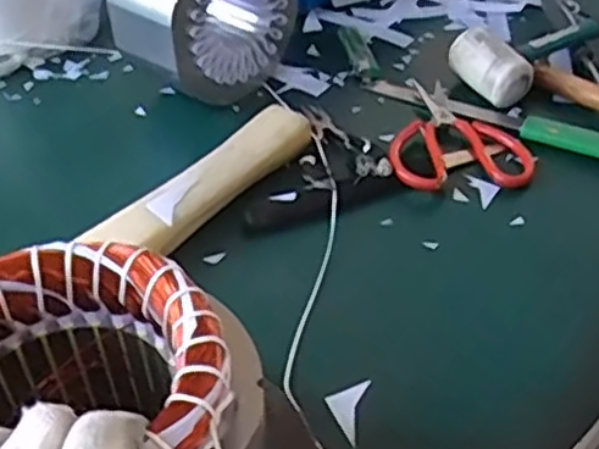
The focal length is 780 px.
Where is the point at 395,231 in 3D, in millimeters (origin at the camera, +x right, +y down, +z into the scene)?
(71, 5, 566)

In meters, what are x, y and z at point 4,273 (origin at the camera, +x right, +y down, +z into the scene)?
(-0.120, 0.021, 0.340)

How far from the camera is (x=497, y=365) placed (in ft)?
1.643

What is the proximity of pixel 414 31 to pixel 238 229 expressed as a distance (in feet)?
1.111

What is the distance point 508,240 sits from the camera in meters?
0.560

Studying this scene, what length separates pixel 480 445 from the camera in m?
0.453

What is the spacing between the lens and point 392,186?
59.1 centimetres

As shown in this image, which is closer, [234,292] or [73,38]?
[234,292]

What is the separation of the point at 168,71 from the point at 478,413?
35.5 centimetres

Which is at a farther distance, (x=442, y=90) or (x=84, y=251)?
(x=442, y=90)

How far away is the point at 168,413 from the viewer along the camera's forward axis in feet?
0.949

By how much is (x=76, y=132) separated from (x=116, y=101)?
4.5 centimetres

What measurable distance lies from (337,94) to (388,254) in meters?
0.203

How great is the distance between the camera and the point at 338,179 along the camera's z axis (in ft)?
1.962

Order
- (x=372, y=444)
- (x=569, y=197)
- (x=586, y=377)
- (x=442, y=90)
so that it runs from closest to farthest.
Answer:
(x=372, y=444), (x=586, y=377), (x=569, y=197), (x=442, y=90)

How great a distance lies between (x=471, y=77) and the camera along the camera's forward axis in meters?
0.680

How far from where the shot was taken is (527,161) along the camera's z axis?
616mm

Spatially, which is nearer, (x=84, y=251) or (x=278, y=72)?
(x=84, y=251)

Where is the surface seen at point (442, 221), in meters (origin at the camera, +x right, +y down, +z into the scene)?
(0.106, -0.002, 0.570)

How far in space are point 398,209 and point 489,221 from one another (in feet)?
0.225

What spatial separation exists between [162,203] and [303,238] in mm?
97

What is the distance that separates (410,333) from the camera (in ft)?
1.641

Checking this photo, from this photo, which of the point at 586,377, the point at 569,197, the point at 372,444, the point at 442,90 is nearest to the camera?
the point at 372,444
